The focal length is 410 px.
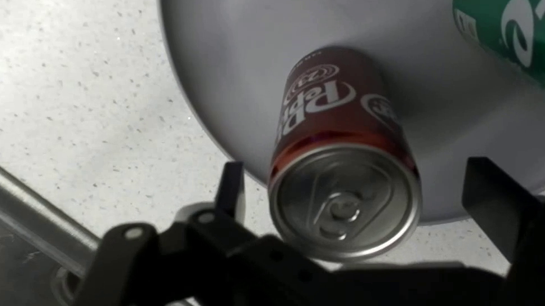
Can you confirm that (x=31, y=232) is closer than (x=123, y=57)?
No

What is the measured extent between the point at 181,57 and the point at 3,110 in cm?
13.1

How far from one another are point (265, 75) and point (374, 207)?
11.6 centimetres

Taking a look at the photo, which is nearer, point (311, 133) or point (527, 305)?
point (527, 305)

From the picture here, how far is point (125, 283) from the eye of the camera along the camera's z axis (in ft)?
0.295

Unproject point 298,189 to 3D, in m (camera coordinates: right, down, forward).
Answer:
(0.009, 0.013, 0.143)

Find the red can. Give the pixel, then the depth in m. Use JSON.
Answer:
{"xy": [338, 106], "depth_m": 0.152}

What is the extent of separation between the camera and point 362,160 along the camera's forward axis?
0.442ft

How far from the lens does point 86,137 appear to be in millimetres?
267

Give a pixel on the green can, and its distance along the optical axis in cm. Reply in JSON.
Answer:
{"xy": [531, 12], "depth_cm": 13.2}

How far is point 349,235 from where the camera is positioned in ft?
0.489

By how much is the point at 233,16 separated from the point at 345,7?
60 mm

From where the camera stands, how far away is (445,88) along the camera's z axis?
228 millimetres

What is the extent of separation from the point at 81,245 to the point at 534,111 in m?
0.319

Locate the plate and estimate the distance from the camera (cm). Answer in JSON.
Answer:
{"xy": [246, 0], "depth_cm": 21.2}

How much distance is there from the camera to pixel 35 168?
0.925ft

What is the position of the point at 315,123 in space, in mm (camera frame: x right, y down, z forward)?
(15, -11, 146)

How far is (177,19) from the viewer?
0.693 ft

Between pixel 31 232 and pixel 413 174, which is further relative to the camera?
pixel 31 232

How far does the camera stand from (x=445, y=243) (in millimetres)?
288
